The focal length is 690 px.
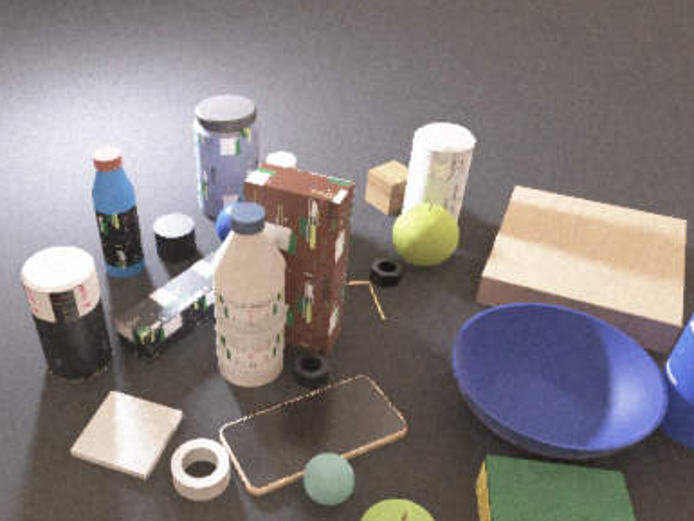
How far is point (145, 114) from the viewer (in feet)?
3.614

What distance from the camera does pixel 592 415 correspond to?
0.662 metres

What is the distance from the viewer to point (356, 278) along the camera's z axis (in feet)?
2.634

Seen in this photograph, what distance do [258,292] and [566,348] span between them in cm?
30.8

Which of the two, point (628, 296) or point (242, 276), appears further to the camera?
point (628, 296)

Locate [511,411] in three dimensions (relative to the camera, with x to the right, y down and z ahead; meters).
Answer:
(0.146, 0.139, 0.658)

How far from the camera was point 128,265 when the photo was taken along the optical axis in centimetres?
76.5

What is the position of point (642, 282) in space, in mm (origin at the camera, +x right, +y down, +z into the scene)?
(295, 24, 771)

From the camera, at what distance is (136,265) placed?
772mm

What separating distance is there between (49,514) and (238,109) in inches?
19.68

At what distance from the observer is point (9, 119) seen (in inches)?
41.97

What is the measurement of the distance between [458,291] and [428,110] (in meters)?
0.446

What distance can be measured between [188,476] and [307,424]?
0.121 m

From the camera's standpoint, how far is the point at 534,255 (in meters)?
0.797

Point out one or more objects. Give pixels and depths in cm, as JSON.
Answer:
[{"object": "box", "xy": [592, 264], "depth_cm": 79.0}, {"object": "bowl", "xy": [557, 381], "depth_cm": 69.3}, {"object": "jar", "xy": [226, 150], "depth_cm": 81.2}, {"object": "can", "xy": [438, 166], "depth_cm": 81.3}]

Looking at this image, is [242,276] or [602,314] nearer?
[242,276]

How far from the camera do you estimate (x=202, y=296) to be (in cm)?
70.2
